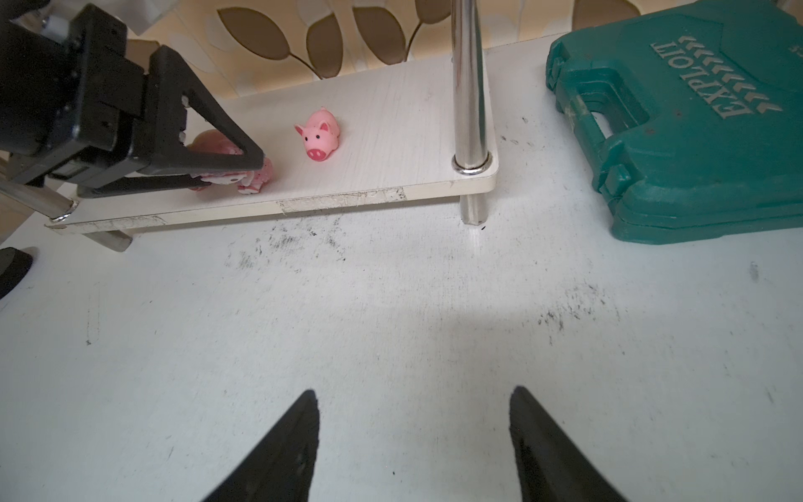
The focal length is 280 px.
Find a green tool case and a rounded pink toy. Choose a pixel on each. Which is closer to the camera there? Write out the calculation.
Green tool case: pixel (690, 75), depth: about 22.8 cm
Rounded pink toy: pixel (319, 133), depth: about 25.7 cm
Depths: 22.8 < 25.7
Closer: green tool case
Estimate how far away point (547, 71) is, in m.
0.334
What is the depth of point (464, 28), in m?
0.156
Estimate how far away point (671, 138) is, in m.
0.201
